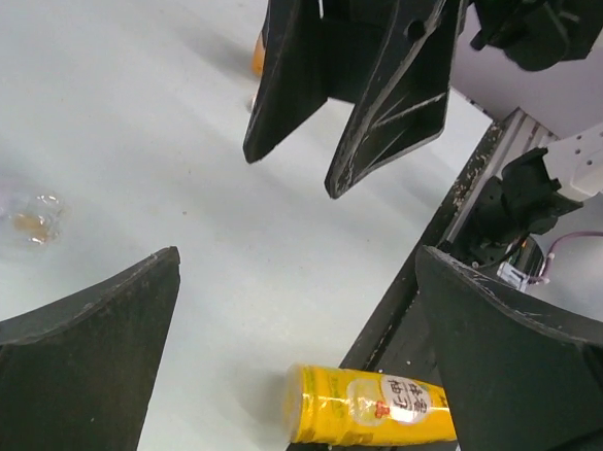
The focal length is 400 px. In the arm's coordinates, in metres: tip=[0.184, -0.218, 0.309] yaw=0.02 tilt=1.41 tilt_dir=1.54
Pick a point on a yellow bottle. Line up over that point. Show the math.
Yellow bottle: at (338, 407)
Where the gripper would land: (217, 371)
Error right in the image ≈ 0.103 m
Error up in the image ≈ -0.036 m
Image right, in the arm's axes = (cos(yaw), sin(yaw)) = (cos(0.02), sin(0.02)) = (1.000, 0.020)
Image up, in the arm's axes = (-sin(yaw), cos(yaw)) = (-0.020, 1.000)
Move = error right * image right + error up * image up = 0.103 * (1.000, 0.020) + (-0.036) * (-0.020, 1.000) = (0.104, -0.034) m
New position = tip + move = (0.184, -0.218) + (0.104, -0.034) = (0.288, -0.252) m
Length of the move = sqrt(0.104^2 + (-0.034)^2) = 0.109 m
Lined up before the move (within 0.02 m)? 0.109 >= 0.02, so no
